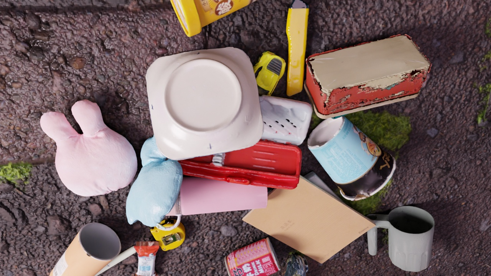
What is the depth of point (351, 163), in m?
0.541
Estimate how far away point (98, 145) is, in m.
0.523
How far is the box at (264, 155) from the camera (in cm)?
56.9
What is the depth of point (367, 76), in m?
0.494
